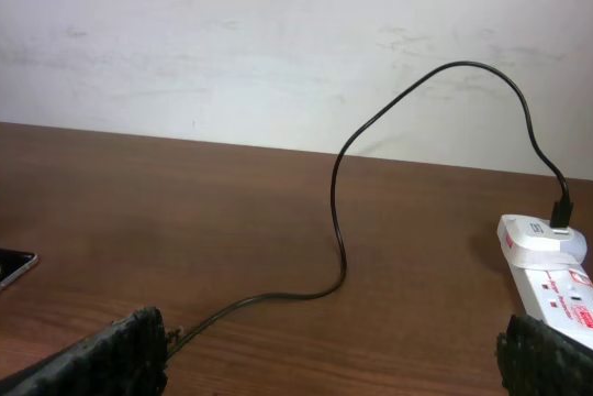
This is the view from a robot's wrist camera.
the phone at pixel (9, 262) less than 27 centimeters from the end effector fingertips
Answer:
no
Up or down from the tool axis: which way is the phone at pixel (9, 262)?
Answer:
down
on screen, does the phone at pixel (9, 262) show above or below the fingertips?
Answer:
above
